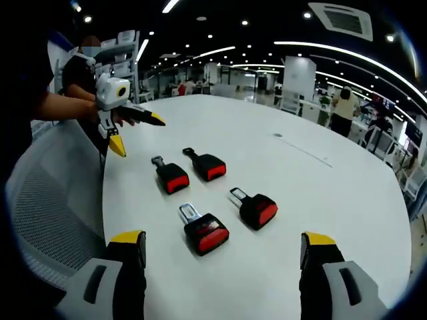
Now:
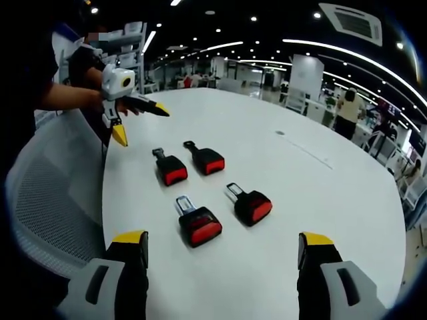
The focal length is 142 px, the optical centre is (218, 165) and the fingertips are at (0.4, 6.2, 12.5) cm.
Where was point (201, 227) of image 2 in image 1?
[208, 234]
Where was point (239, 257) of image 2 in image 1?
[248, 261]
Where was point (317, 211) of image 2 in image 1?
[320, 210]
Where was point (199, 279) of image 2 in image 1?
[206, 285]
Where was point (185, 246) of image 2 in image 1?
[192, 254]
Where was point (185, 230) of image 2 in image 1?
[191, 238]
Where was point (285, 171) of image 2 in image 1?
[286, 173]
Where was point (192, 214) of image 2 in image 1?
[197, 221]
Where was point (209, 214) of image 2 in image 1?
[215, 220]
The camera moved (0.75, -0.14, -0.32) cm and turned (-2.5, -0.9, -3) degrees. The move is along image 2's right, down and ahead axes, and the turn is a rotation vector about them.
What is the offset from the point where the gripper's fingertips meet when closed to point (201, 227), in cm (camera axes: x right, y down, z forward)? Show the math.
In image 1: (208, 234)
Lens distortion: small
Without the rotation = (208, 234) rotated by (2.5, 0.9, 3) degrees = (207, 226)
Disparity in x = 207 − 201 = 6 px, too small to triangulate
Depth by eye ≈ 17.6 cm
Right of the camera ≈ -2.2 cm
Down from the camera ≈ 8.2 cm
Offset = (right, down, depth) − fingertips = (-2.2, 8.2, 17.6) − (0.4, 6.2, 12.5) = (-2.6, 2.0, 5.1) cm
Between the fingers? no
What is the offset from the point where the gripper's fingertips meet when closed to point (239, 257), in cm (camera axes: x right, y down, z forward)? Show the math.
In image 1: (248, 261)
Lens distortion: too large to triangulate
Depth by eye ≈ 16.6 cm
Right of the camera ≈ 3.0 cm
Down from the camera ≈ 12.6 cm
Offset = (right, down, depth) − fingertips = (3.0, 12.6, 16.6) − (0.4, 6.2, 12.5) = (2.6, 6.4, 4.1) cm
Between the fingers? no
